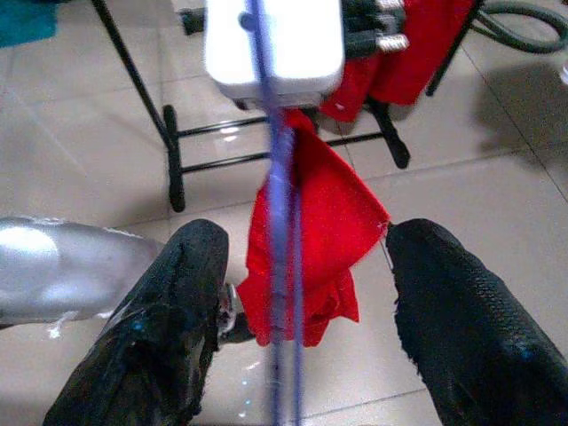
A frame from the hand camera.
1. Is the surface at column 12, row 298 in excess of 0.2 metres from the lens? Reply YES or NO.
YES
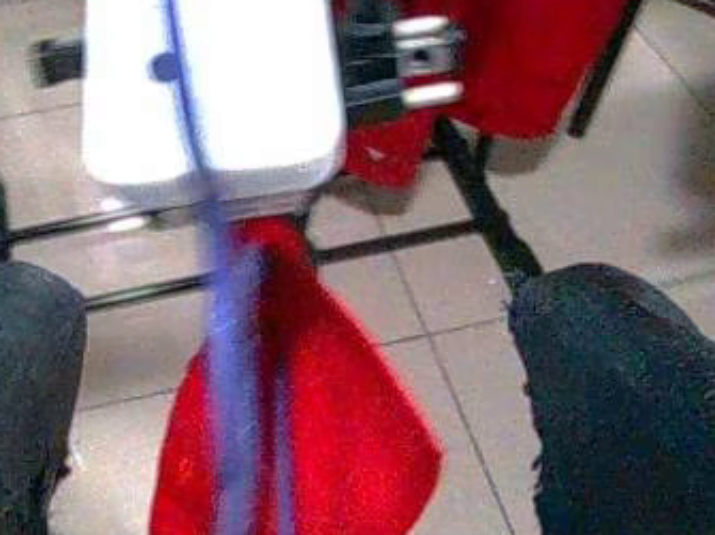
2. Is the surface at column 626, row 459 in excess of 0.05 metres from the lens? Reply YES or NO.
YES
